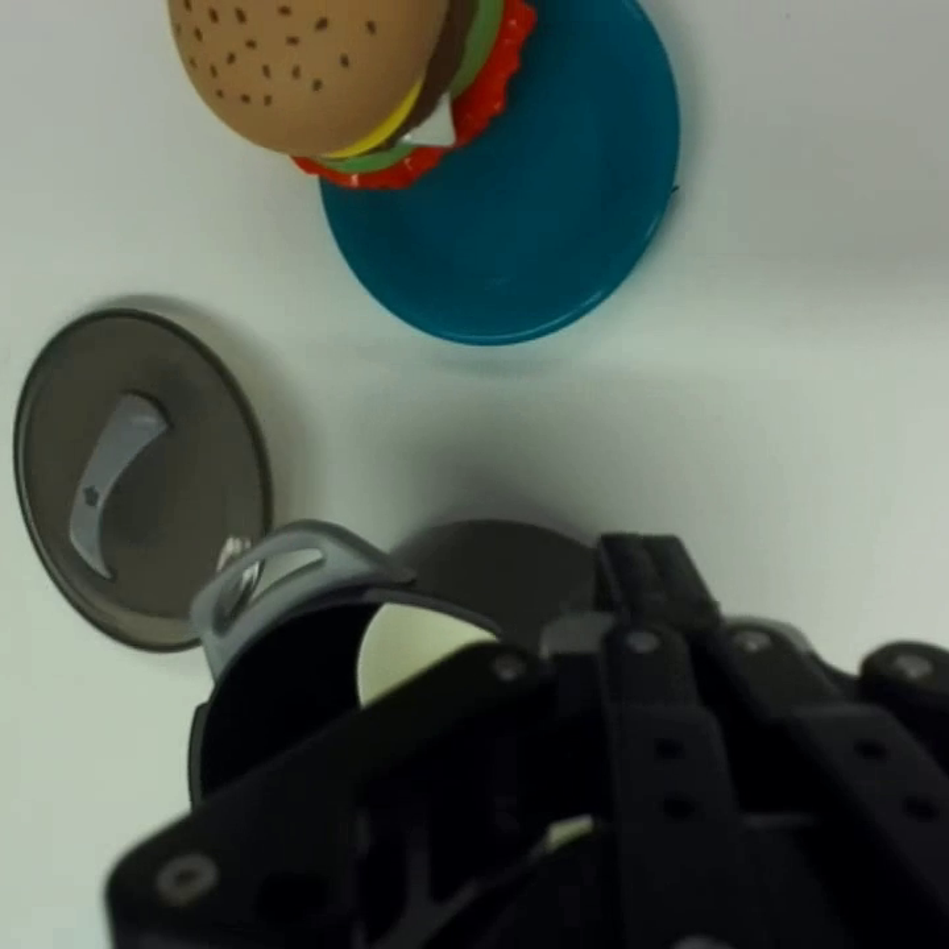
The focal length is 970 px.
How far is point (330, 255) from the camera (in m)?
0.277
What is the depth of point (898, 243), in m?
0.224
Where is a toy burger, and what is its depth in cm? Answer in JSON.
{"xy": [356, 83], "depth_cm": 19.7}
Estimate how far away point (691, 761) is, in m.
0.096
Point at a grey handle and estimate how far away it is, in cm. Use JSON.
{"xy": [133, 426], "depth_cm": 31.0}
